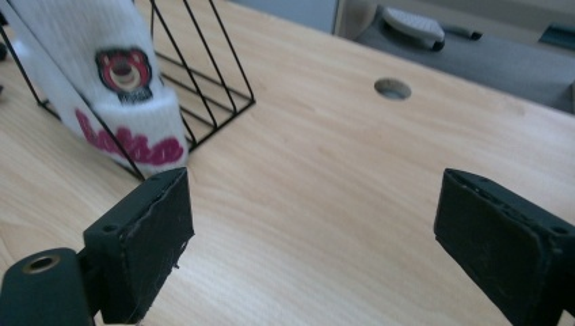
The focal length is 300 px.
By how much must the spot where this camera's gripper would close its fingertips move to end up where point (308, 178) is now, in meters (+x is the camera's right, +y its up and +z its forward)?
(0.012, -0.009, 0.171)

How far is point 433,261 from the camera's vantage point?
0.767ft

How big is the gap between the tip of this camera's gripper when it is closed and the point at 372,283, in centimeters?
14.7

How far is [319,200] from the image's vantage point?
0.27 meters

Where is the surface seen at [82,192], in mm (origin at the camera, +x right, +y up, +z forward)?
(-181, -26, 259)

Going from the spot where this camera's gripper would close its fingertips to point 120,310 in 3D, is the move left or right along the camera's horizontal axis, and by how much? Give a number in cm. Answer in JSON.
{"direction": "left", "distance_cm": 4.5}

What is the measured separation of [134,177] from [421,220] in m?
0.26

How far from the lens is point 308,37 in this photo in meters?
0.48

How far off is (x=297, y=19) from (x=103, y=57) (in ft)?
4.83

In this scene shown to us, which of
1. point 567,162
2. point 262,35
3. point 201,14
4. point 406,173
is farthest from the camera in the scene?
point 201,14

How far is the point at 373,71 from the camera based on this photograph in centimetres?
41.8

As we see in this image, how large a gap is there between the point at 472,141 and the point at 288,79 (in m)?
0.23

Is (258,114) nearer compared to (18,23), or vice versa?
(18,23)

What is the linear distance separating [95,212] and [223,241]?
0.368 feet

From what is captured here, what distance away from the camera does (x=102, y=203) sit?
252 millimetres

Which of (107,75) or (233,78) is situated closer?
(107,75)

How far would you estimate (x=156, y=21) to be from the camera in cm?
48.6

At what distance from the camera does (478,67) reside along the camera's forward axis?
5.176 ft

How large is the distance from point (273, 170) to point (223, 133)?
75mm

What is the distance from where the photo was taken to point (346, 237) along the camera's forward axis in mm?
245

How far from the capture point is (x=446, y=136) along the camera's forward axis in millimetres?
334

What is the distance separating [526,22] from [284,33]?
1.09 meters

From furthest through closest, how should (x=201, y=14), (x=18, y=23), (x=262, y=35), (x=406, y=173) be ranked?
(x=201, y=14) > (x=262, y=35) > (x=406, y=173) > (x=18, y=23)

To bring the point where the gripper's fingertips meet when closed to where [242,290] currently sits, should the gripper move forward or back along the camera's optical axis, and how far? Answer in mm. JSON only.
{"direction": "forward", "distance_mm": 100}

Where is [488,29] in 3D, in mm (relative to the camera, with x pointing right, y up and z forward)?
(783, 517, 1133)

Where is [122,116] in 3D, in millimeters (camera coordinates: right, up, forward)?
(-129, 36, 230)
